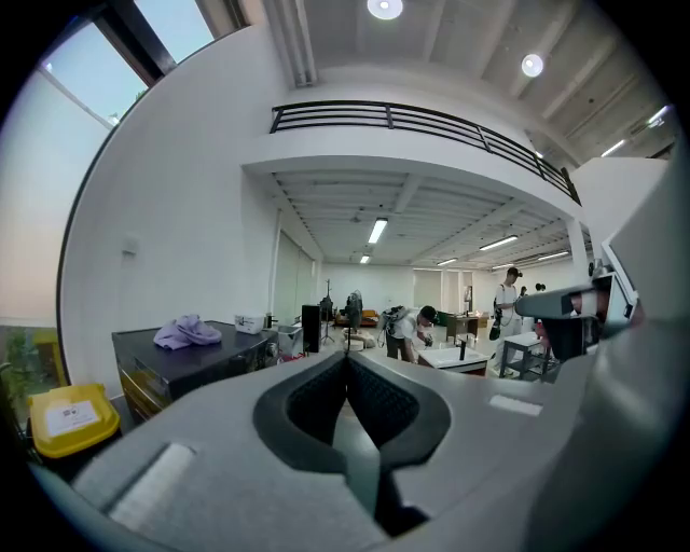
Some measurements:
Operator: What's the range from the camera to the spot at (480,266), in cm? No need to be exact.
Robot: 468 cm.
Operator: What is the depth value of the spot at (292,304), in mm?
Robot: 3848 mm.
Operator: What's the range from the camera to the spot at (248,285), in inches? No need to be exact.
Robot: 71 in.
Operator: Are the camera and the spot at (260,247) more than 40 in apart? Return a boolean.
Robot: True
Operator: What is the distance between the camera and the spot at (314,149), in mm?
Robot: 1400 mm.
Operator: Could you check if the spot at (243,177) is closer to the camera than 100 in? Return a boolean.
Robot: True
